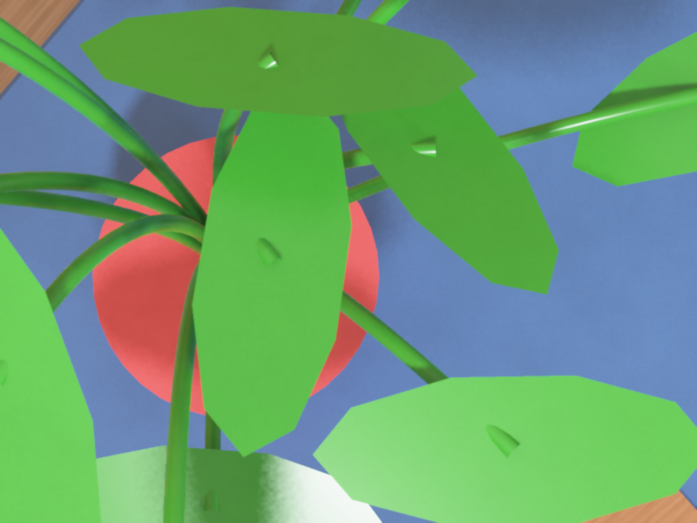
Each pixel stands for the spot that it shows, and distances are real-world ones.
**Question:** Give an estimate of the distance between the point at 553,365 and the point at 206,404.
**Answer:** Roughly 30.1 cm.

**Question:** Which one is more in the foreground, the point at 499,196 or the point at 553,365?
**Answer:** The point at 499,196.

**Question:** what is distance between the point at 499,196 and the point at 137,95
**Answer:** Roughly 28.3 cm.

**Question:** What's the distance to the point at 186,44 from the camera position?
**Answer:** Roughly 44.2 cm.

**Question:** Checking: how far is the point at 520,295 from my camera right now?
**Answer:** Roughly 71.5 cm.

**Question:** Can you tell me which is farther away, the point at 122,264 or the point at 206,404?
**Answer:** The point at 122,264.

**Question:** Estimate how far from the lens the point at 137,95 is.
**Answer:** Roughly 72.7 cm.

